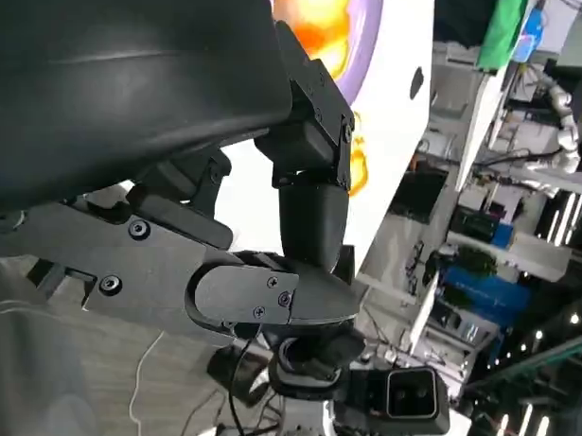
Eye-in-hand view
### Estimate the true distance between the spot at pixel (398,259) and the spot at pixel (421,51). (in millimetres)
3211 mm.

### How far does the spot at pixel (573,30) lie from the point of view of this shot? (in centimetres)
128.8 cm.

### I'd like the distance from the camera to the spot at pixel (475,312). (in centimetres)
443.9 cm.

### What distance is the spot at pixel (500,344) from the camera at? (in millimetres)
4299 mm.

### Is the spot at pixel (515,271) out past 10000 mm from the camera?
No.

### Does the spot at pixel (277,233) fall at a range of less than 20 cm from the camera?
No.

